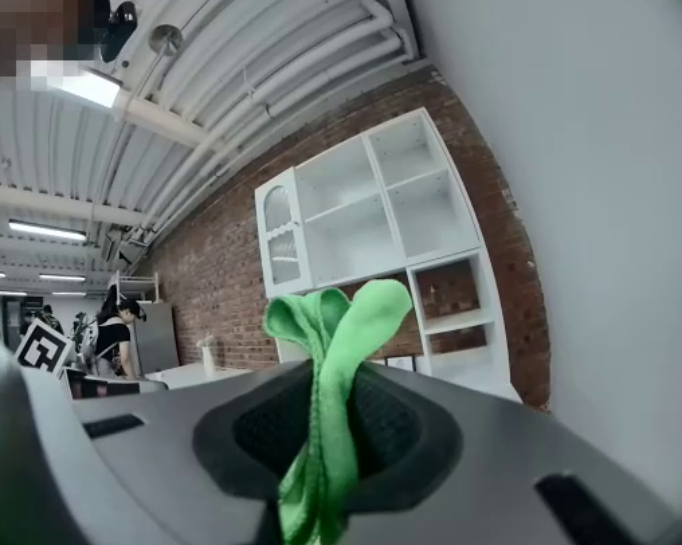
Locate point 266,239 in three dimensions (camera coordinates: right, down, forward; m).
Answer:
(-0.406, -0.178, 1.055)

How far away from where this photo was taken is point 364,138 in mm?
848

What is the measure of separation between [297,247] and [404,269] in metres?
0.50

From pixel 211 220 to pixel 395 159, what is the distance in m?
1.91

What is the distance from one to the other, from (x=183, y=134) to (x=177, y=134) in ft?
0.17

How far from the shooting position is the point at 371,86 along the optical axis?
1.16m

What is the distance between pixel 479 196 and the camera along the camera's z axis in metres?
0.89

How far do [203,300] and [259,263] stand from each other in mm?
987

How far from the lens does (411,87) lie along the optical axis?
3.377 feet

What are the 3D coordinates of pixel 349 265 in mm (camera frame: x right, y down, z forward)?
(49, -41, 1122)

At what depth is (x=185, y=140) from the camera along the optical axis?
1304 mm

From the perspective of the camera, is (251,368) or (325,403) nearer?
(325,403)

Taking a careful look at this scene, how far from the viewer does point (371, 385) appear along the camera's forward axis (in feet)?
0.29

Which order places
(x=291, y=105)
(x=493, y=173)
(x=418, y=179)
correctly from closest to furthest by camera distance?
(x=418, y=179) → (x=493, y=173) → (x=291, y=105)

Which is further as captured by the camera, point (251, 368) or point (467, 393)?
point (251, 368)

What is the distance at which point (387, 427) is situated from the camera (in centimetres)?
7.6

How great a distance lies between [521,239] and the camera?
80.5 cm

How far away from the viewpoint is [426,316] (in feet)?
3.28

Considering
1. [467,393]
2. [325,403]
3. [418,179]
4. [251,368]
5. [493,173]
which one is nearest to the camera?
[467,393]

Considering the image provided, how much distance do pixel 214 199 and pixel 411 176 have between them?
2006 millimetres

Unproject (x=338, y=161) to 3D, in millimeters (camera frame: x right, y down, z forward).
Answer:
(-8, -592, 997)

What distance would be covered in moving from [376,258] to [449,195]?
1.556ft

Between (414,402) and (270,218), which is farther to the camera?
(270,218)
